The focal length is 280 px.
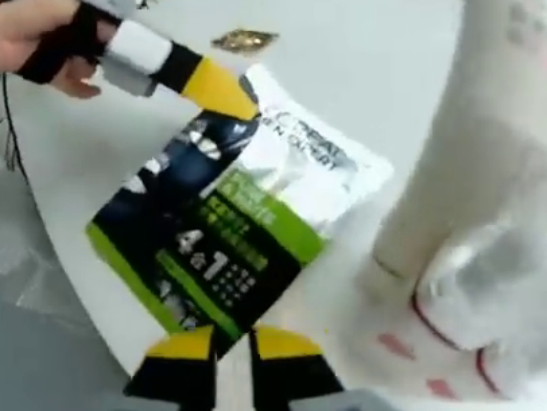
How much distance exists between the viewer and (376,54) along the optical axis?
0.283 metres

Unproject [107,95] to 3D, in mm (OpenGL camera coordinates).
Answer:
(-177, 121, -252)

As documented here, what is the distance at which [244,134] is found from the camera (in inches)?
6.24

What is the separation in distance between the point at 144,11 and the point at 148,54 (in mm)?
444

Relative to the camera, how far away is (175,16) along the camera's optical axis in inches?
14.39

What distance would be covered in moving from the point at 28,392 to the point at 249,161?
0.719 ft

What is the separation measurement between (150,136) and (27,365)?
0.680 feet

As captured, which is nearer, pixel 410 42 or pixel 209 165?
pixel 209 165

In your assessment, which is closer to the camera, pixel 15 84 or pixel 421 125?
pixel 421 125

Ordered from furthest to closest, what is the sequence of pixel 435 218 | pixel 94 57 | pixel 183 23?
pixel 183 23 → pixel 94 57 → pixel 435 218

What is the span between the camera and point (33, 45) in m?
0.109

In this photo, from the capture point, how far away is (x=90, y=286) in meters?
0.145

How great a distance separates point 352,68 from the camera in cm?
26.4

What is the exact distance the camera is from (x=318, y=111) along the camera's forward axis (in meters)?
0.224

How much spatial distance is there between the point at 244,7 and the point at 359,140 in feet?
1.072

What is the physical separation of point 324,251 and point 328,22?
332 millimetres

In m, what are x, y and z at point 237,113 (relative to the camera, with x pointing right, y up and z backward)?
(-0.020, 0.053, -0.157)

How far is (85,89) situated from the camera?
0.169 meters

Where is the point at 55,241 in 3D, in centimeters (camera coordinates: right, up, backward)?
(-15.6, -2.8, -16.0)

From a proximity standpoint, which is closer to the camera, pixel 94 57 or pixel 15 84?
pixel 94 57

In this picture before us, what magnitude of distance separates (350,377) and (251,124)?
0.151 metres

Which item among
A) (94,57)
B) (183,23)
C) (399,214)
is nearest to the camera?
(399,214)

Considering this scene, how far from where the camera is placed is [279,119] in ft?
0.557
